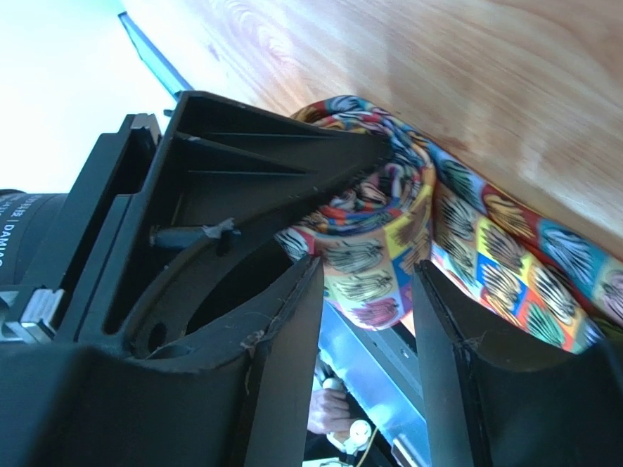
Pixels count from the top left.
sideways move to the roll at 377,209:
Right by 4mm
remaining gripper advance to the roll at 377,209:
21mm
